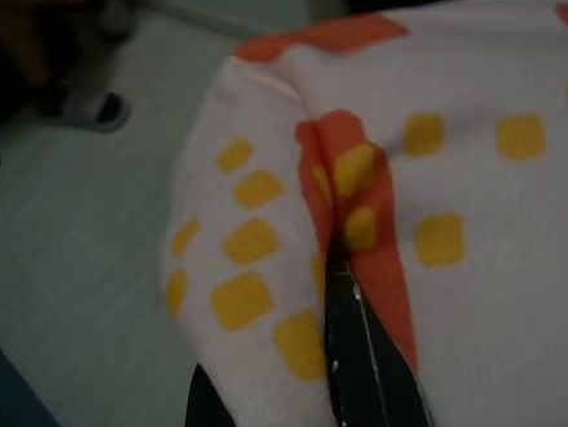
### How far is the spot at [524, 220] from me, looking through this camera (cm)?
The depth of the spot at [524, 220] is 8.5 cm.

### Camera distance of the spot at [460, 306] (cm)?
Seen from the camera, the spot at [460, 306] lies at a depth of 8.3 cm.

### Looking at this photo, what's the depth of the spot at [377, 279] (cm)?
The distance between the lens and the spot at [377, 279] is 9.0 cm.

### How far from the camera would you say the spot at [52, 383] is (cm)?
The spot at [52, 383] has a depth from the camera of 84.9 cm.

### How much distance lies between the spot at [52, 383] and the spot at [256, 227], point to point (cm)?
Going straight from the spot at [52, 383] to the spot at [256, 227] covers 89.9 cm.

